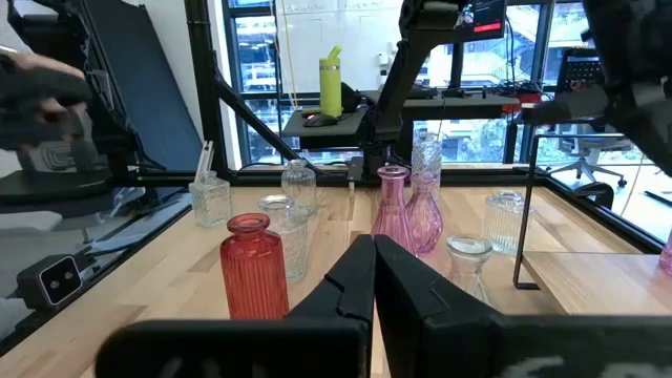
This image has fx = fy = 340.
- Which way in the image would the red vase near (250, 250) need to slide to cover the ribbed pink vase near (391, 225), right or left?
- right
- With a horizontal ruler's zero at the left edge of the photo, which has the larger reading, the ribbed pink vase near (391, 225) or the red vase near (250, 250)?
- the ribbed pink vase
